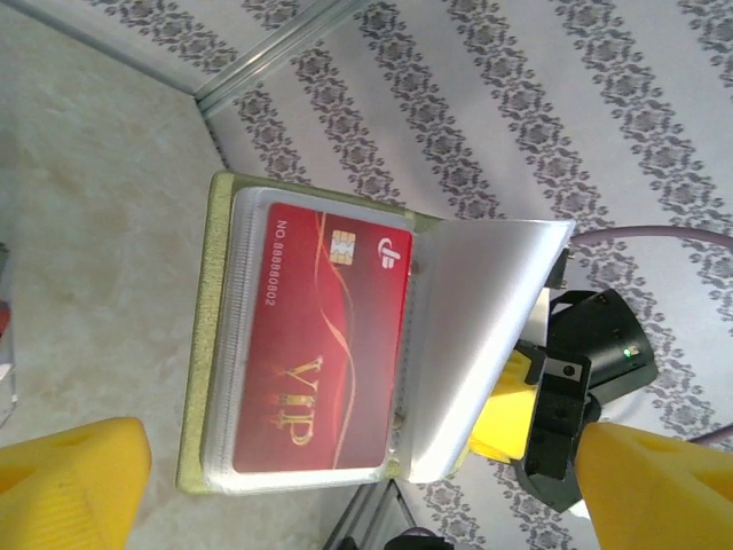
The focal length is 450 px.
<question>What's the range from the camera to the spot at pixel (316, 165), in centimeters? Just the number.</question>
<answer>80.9</answer>
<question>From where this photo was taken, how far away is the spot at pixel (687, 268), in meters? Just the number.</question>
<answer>0.649</answer>
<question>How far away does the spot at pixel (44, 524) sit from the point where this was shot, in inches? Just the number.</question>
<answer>2.6</answer>
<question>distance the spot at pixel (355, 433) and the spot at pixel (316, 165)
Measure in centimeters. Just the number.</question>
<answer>70.1</answer>
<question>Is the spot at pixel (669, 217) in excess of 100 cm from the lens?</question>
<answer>no</answer>
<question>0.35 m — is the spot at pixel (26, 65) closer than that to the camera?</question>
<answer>no</answer>
